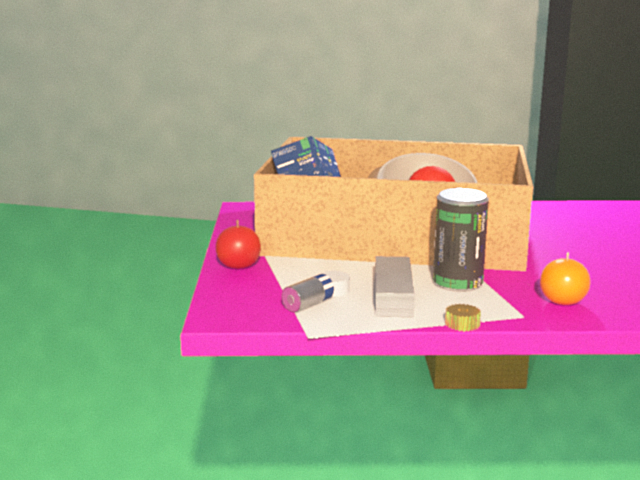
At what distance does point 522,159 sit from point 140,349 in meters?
1.92

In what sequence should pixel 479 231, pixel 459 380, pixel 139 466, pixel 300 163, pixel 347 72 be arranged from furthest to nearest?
pixel 347 72, pixel 459 380, pixel 139 466, pixel 300 163, pixel 479 231

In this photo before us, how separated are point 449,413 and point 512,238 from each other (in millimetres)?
1445

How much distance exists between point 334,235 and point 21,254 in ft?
9.58

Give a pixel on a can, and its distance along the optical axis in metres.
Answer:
[460,239], 1.114 metres

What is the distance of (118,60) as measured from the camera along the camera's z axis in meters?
4.20

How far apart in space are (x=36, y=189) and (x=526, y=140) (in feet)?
8.06

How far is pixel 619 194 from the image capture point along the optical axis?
3.04 metres

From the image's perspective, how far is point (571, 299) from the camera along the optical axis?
1.08 metres

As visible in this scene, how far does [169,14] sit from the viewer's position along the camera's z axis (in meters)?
4.07

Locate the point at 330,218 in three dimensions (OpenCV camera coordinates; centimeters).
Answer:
(1.5, -3.0, 123.7)

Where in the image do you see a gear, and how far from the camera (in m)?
(462, 317), 1.021 m

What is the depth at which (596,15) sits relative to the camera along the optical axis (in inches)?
112.21

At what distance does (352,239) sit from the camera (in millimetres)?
1241

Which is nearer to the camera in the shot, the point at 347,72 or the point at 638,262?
the point at 638,262

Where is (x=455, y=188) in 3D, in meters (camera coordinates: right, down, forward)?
(0.183, -0.070, 1.195)

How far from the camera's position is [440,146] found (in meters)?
1.44

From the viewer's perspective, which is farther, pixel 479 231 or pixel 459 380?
pixel 459 380

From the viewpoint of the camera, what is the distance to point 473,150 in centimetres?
143.1
